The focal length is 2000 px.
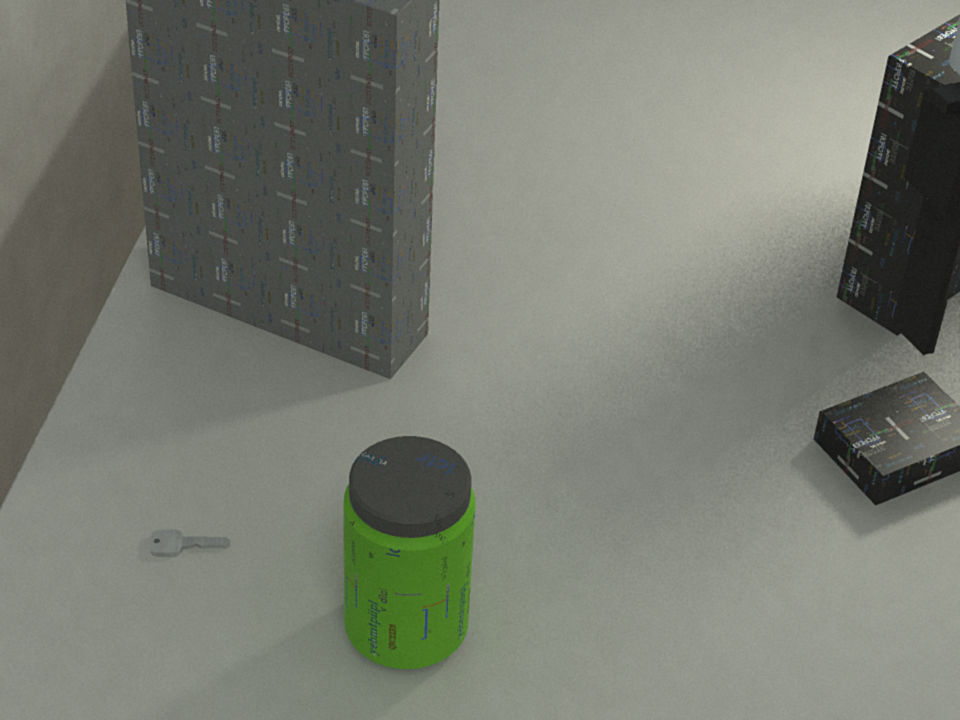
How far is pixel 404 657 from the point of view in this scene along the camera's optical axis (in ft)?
3.813

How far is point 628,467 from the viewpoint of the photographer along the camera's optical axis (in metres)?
1.308

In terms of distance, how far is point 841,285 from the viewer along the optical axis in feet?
4.706

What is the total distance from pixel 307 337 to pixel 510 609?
26.9 cm

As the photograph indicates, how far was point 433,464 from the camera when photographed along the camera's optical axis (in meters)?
1.122

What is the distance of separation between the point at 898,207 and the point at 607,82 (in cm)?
35.2

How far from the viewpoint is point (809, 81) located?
1648 millimetres

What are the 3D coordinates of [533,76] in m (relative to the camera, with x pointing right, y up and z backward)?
(0.044, 0.232, -1.636)

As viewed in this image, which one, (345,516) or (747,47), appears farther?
(747,47)

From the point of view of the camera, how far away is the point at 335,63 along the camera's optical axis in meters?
1.209

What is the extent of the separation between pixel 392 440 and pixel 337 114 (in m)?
0.224

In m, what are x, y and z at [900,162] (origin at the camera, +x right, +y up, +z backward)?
(0.281, 0.132, -1.338)

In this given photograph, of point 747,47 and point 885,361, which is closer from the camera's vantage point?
point 885,361

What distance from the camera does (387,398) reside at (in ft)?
4.418

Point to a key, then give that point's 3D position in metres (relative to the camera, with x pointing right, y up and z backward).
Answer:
(177,542), at (-0.187, -0.113, -1.238)

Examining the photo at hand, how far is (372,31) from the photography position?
1.180 m

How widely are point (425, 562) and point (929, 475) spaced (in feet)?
1.239

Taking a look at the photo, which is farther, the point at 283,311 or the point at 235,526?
the point at 283,311
